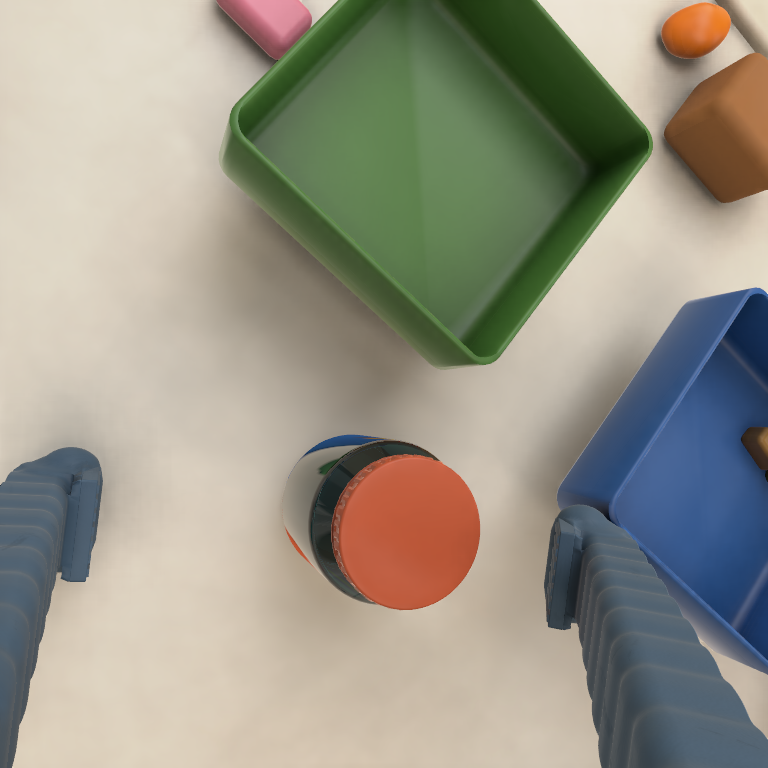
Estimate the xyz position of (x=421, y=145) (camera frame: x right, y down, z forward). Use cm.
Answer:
(1.7, -11.1, 31.5)

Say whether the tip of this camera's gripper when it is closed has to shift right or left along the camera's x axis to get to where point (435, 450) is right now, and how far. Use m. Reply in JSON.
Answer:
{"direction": "right", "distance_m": 0.051}

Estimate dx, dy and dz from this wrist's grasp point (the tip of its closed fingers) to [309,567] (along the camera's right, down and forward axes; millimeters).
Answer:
(-14, 28, 44)

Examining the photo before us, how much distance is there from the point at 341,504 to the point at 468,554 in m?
0.06

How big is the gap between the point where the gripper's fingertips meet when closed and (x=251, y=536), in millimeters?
55

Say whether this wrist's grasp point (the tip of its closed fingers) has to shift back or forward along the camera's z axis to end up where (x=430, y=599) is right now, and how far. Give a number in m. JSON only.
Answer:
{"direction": "back", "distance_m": 0.031}

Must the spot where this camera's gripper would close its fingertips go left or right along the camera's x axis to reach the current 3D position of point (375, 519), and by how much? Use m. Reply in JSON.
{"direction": "right", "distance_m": 0.021}

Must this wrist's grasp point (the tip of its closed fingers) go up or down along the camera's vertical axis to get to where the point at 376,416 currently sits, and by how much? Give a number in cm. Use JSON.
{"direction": "up", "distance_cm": 4.7}

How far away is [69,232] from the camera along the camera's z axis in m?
0.31

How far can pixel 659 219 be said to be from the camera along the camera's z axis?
41.9 centimetres

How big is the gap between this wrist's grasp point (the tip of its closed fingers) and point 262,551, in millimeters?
55

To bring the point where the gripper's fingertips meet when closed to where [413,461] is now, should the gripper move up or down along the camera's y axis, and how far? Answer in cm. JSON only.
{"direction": "up", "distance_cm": 3.4}

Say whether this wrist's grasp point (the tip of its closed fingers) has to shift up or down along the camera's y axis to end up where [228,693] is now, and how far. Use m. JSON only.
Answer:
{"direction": "down", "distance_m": 0.085}

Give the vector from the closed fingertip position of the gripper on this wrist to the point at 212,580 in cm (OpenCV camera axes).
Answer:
(-5.8, 3.0, 2.9)

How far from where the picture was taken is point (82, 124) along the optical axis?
1.022 feet

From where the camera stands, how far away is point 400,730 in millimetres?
353

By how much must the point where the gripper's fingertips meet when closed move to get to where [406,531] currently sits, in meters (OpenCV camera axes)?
(0.032, -0.007, -0.034)

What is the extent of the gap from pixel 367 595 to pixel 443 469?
0.06 meters

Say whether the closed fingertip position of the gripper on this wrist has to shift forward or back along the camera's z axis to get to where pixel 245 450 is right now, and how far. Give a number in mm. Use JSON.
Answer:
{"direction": "forward", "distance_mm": 36}

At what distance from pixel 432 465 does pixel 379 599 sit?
0.179ft
